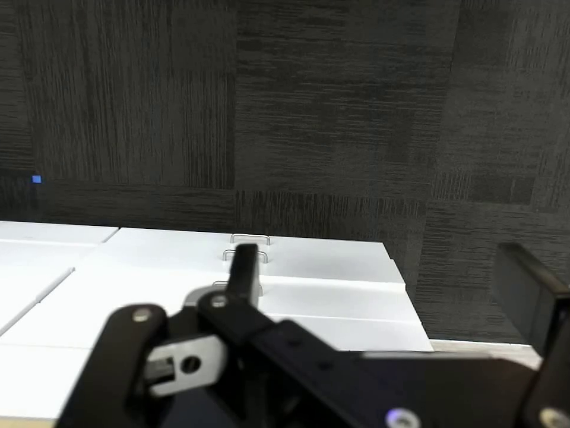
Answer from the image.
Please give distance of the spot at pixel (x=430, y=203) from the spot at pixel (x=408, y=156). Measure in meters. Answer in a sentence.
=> The 3D distance between the spot at pixel (x=430, y=203) and the spot at pixel (x=408, y=156) comes to 0.17m.
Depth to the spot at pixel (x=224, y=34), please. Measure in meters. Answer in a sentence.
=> The photo places the spot at pixel (x=224, y=34) at a depth of 1.24m.
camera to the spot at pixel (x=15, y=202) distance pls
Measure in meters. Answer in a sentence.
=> The z-distance from the camera to the spot at pixel (x=15, y=202) is 1.44m.
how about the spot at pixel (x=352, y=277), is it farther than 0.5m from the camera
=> Yep
